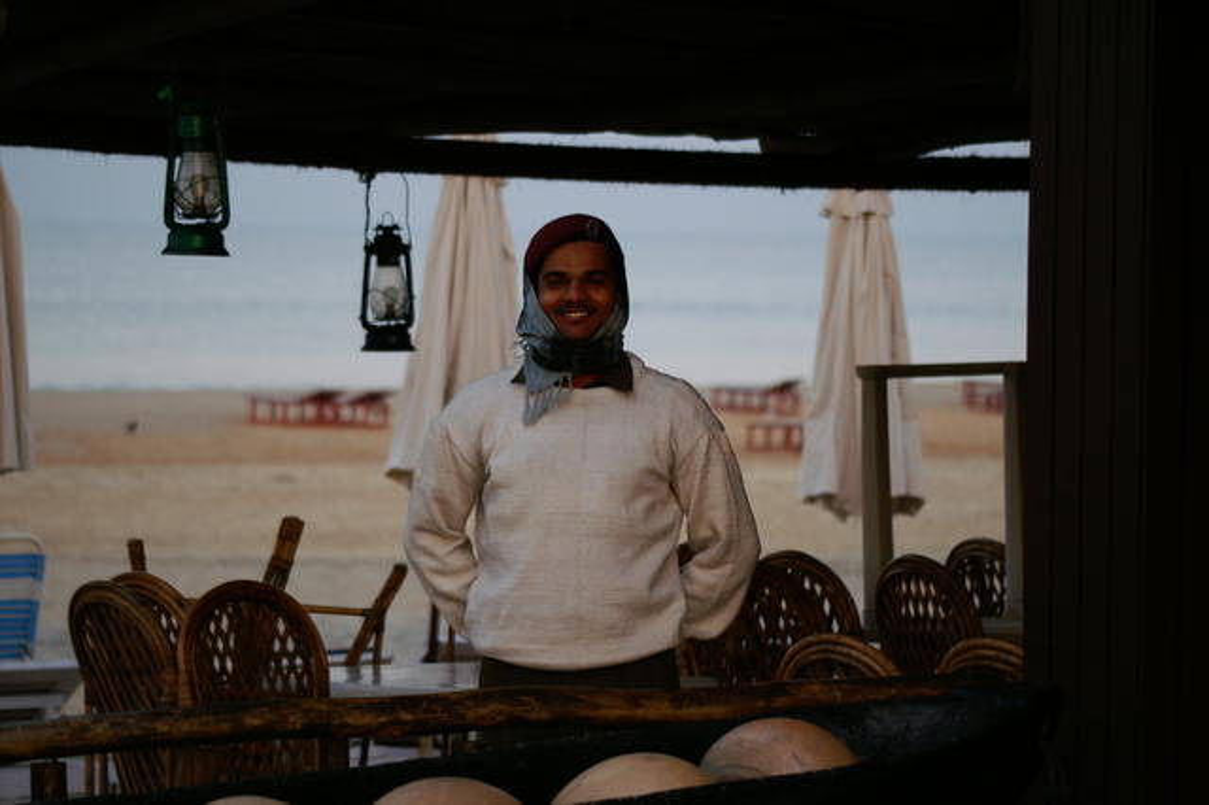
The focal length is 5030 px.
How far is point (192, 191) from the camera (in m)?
9.04
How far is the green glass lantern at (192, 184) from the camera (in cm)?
910.5
